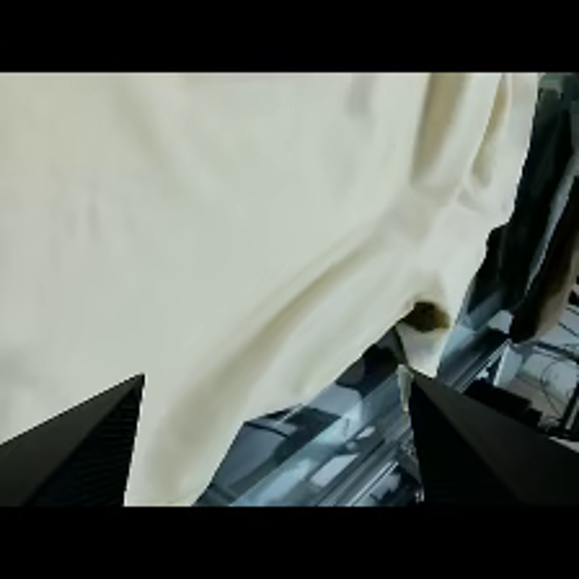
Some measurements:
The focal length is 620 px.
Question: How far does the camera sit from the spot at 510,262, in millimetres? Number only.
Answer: 791

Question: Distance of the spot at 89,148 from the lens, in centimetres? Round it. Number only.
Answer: 22

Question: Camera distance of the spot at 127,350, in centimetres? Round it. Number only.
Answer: 28

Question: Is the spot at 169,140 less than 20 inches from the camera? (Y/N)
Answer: Y.

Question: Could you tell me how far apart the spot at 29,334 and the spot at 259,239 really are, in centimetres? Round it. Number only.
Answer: 13

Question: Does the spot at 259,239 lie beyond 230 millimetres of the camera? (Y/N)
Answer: Y.

